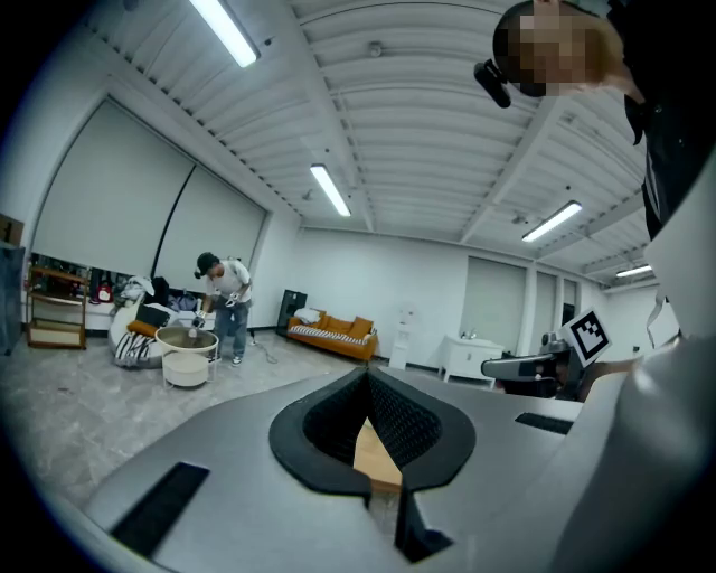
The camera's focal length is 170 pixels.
(1) Find the depth of the surface at <260, 345>. In m, please.
Solution: 2.59 metres
(2) Tell me the distance from the viewpoint to the surface at <261, 179>. In m, please.
Solution: 2.59 metres
(3) Tell me how far into the scene the surface at <412, 337> sits, measured from the camera. In m, please.
Solution: 3.24 metres
(4) Depth estimate for the surface at <457, 185>, please. In m, please.
Solution: 1.93 metres
